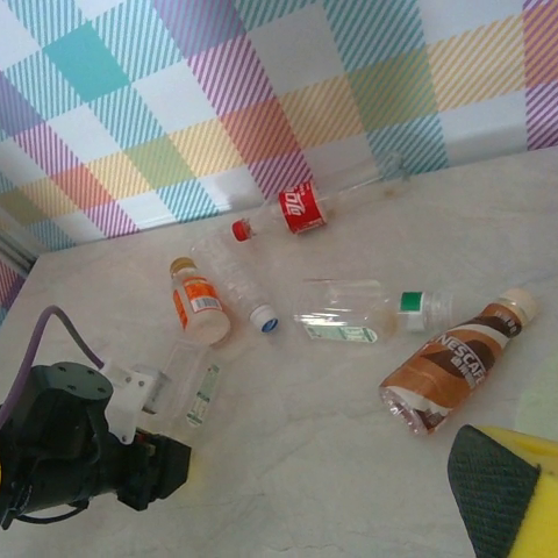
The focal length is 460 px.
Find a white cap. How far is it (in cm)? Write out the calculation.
Location: (520, 297)
Endpoints: (511, 289), (532, 317)
Span in the image = √((532 − 511)² + (317 − 289)²) = 35 px
Actual span ≈ 3.0 cm
Depth = focal length × actual span / span in the image = 460 × 3.0 / 35 = 39.4 cm
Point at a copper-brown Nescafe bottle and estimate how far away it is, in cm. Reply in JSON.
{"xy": [440, 377], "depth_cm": 38.4}
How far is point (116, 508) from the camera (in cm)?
53.0
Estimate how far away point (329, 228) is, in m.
0.629
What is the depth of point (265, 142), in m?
0.639
